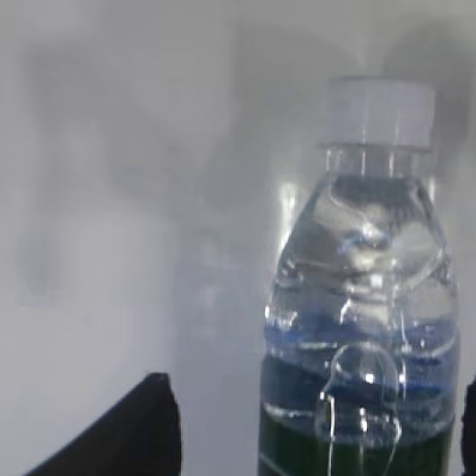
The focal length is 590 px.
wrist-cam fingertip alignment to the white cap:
Right by 0.015 m, then up by 0.046 m.
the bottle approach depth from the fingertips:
0.035 m.
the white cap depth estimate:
0.157 m.
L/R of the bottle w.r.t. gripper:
Right.
